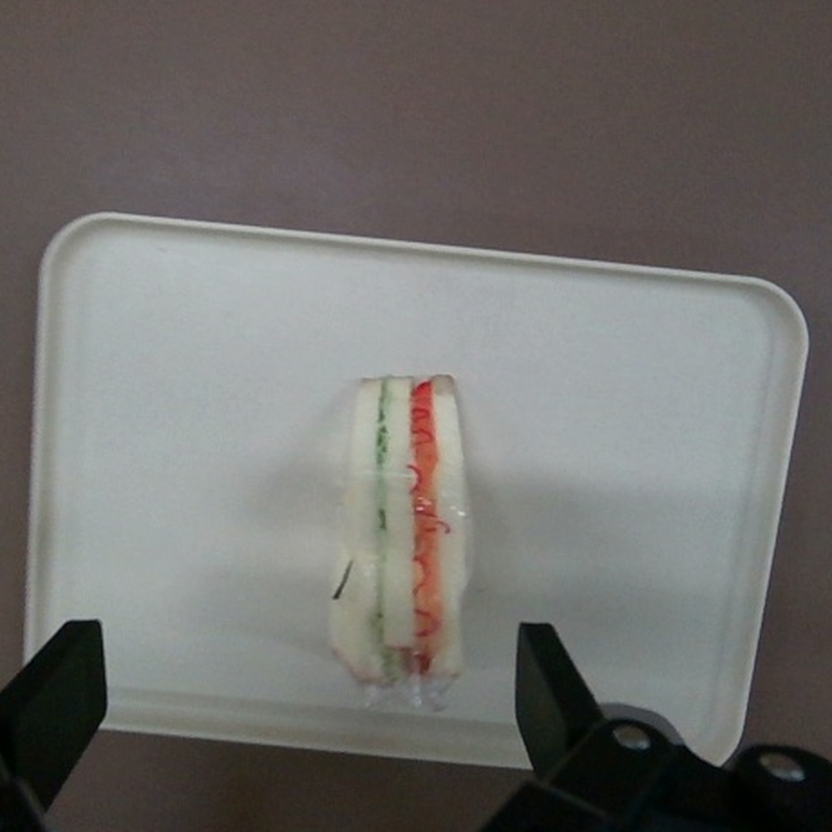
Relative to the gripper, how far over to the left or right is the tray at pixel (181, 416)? Left: 81mm.
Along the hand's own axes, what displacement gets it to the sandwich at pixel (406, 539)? Right: 29mm, down: 25mm and forward: 128mm.
